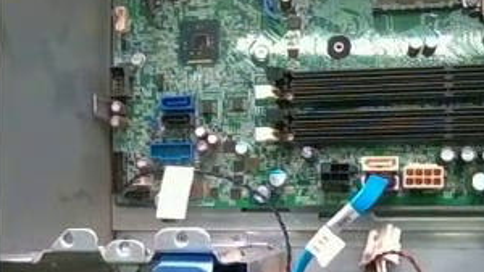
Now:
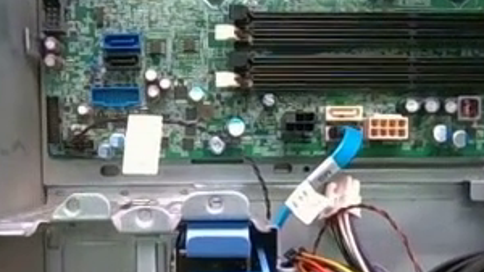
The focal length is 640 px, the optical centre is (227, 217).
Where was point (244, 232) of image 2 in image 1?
[208, 264]
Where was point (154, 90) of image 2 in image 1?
[202, 145]
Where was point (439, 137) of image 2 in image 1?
[478, 185]
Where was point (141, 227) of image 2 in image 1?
[120, 257]
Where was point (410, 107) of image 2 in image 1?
[445, 156]
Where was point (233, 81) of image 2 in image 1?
[270, 135]
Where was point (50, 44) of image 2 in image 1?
[116, 107]
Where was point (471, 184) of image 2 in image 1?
out of view
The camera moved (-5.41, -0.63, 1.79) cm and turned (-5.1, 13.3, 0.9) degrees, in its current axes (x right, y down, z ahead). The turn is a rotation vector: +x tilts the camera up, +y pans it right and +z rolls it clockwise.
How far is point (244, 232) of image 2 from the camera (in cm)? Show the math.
Match in image 1: (208, 264)
Lens distortion: small
Without the rotation = (208, 264) rotated by (5.1, -13.3, -0.9) degrees = (56, 209)
Parallax in x = 56 - 244 = -188 px
Pixels from centre = 56 - 227 = -171 px
Depth = (focal length * move right - pixels from centre * move ahead) / parallax = (640 * (-5.41) - (-171) * 1.79) / (-188) = (-3462.4 - (-306.09)) / (-188) = -3156.31 / (-188) = 16.8 cm
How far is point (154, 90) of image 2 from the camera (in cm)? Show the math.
Match in image 1: (202, 145)
Lens distortion: small
Without the rotation = (202, 145) rotated by (5.1, -13.3, -0.9) degrees = (46, 84)
Parallax in x = 46 - 154 = -108 px
Pixels from centre = 46 - 227 = -181 px
Depth = (focal length * move right - pixels from centre * move ahead) / parallax = (640 * (-5.41) - (-181) * 1.79) / (-108) = (-3462.4 - (-323.99)) / (-108) = -3138.41 / (-108) = 29.1 cm
